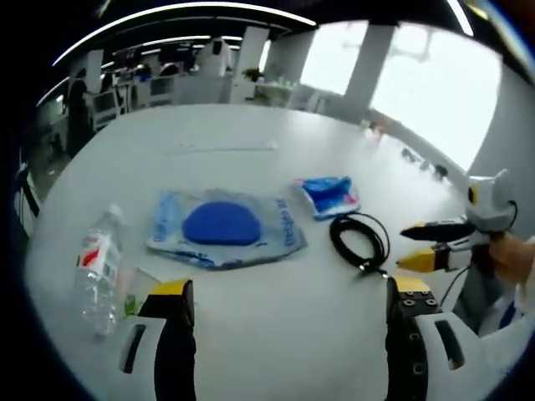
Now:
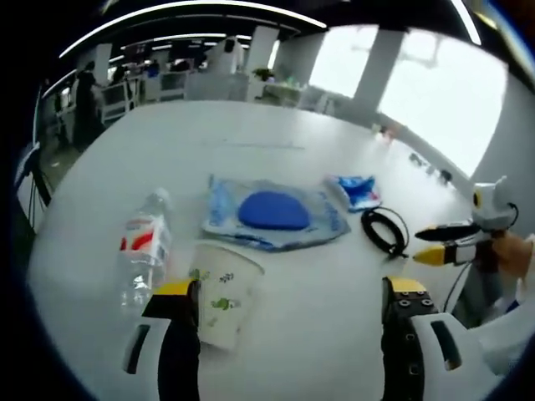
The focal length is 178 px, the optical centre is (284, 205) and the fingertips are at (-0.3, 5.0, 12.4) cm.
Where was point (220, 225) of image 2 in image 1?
[163, 240]
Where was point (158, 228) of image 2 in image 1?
[104, 246]
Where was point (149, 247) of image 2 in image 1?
[95, 264]
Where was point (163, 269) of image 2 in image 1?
[110, 285]
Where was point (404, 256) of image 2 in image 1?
[381, 273]
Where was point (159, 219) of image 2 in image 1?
[106, 236]
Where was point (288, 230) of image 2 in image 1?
[234, 246]
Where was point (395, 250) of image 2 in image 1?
[369, 265]
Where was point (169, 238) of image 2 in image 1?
[117, 255]
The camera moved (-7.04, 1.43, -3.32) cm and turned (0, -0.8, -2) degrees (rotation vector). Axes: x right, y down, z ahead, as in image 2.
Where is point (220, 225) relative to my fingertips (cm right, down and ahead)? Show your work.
Match in image 1: (163, 240)
Lens distortion: too large to triangulate
Depth by eye ≈ 22.4 cm
Right of the camera ≈ -8.5 cm
Down from the camera ≈ 2.6 cm
Offset = (right, down, depth) - fingertips = (-8.5, 2.6, 22.4) - (-0.3, 5.0, 12.4) = (-8.2, -2.4, 10.0) cm
Between the fingers? no
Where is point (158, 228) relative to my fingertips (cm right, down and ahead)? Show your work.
Match in image 1: (104, 246)
Lens distortion: too large to triangulate
Depth by eye ≈ 15.2 cm
Right of the camera ≈ -13.3 cm
Down from the camera ≈ 2.4 cm
Offset = (right, down, depth) - fingertips = (-13.3, 2.4, 15.2) - (-0.3, 5.0, 12.4) = (-13.0, -2.6, 2.8) cm
Between the fingers? no
